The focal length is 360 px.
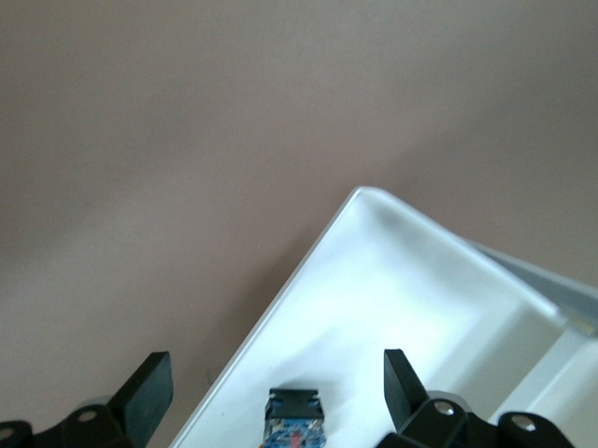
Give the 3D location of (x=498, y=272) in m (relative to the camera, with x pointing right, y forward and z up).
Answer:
(0.126, 0.230, -0.030)

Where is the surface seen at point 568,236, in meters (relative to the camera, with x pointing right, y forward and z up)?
(0.294, 0.394, -0.012)

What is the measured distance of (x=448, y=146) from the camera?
36.3cm

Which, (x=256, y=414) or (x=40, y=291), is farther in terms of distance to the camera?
(x=40, y=291)

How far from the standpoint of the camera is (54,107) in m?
0.33

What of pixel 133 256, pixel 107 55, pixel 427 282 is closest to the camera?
pixel 427 282

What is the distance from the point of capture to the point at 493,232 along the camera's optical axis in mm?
386

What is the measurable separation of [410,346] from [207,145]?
0.25 meters

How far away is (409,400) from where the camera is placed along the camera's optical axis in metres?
0.11

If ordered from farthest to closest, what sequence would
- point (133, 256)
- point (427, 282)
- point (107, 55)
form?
point (133, 256) → point (107, 55) → point (427, 282)

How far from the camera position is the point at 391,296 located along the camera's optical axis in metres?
0.24

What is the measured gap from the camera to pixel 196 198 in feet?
1.17

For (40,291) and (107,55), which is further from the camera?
(40,291)

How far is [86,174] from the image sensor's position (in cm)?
34.3

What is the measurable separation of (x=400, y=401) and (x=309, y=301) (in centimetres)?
11.2

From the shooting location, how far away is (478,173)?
1.217 ft

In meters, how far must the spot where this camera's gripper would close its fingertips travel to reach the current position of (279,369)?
0.08

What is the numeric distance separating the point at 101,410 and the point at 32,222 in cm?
32.1

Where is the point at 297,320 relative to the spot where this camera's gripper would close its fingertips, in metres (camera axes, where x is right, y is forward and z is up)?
(0.009, 0.067, -0.001)

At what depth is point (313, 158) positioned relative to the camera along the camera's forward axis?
0.35m

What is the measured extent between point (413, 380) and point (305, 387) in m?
0.14

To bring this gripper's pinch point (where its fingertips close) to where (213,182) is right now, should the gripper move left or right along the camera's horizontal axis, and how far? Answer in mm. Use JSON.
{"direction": "left", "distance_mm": 75}

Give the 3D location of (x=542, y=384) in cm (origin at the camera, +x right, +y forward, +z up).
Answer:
(16.0, 23.7, -10.5)

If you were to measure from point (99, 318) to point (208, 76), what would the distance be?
26.9cm

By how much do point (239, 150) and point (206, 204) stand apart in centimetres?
6.3

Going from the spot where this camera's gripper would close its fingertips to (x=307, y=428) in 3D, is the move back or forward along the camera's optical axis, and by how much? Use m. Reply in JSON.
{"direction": "forward", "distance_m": 0.050}

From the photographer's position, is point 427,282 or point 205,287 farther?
point 205,287
